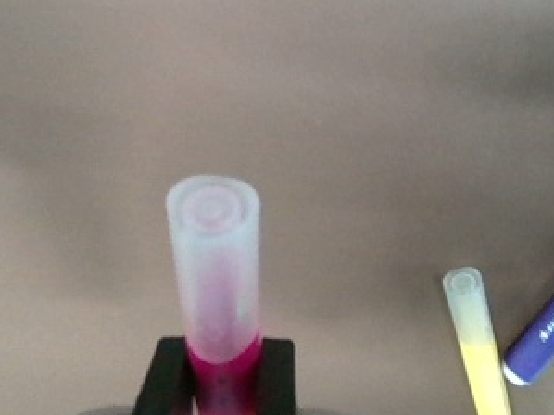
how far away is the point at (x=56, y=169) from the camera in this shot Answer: 9.6 inches
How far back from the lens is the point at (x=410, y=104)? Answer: 9.5 inches
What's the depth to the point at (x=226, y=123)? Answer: 9.4 inches
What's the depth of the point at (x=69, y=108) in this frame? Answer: 9.1 inches
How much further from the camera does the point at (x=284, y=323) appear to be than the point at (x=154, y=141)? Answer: 2.6 inches
